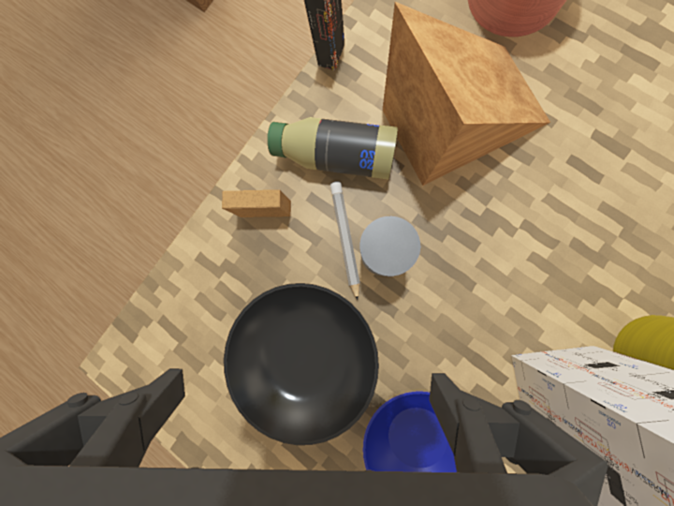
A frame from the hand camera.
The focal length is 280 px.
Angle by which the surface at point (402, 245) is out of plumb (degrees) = 90
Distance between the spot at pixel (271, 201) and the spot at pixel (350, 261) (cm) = 8.7
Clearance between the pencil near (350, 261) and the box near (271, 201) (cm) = 4.1
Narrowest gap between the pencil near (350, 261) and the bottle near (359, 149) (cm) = 0.9
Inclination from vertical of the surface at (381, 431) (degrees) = 48
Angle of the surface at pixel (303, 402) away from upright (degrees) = 60
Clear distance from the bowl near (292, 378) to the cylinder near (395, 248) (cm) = 3.1
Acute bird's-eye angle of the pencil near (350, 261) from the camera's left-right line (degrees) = 79
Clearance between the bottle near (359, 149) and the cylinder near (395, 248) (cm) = 4.5
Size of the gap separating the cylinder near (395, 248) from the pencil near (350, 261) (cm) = 0.5
